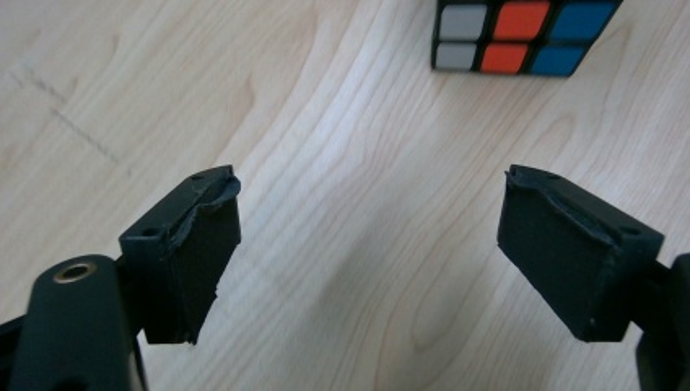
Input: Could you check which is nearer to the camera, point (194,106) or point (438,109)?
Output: point (438,109)
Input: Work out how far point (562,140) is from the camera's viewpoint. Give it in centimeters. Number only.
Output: 13.4
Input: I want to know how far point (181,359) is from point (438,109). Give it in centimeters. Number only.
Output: 14.1
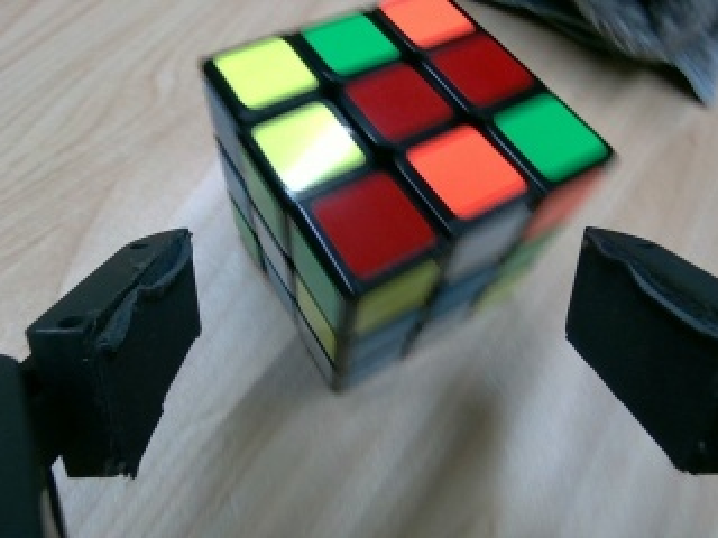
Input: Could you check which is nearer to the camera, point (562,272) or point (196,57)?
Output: point (562,272)
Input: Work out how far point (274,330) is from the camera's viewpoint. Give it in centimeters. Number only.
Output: 12.5
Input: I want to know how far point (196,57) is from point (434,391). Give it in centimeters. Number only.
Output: 14.2
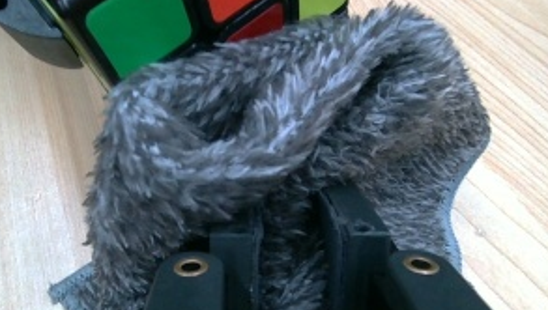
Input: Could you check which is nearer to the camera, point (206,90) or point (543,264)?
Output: point (206,90)
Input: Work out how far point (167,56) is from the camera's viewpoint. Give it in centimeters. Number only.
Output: 12.1
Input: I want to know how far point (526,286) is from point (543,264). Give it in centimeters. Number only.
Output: 1.3
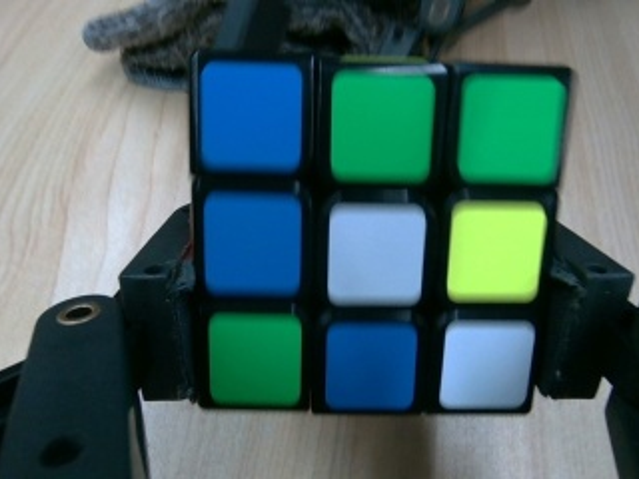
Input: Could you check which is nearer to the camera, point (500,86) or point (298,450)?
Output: point (500,86)
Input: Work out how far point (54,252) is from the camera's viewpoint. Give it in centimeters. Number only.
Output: 16.0
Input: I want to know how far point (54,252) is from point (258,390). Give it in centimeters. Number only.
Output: 13.1
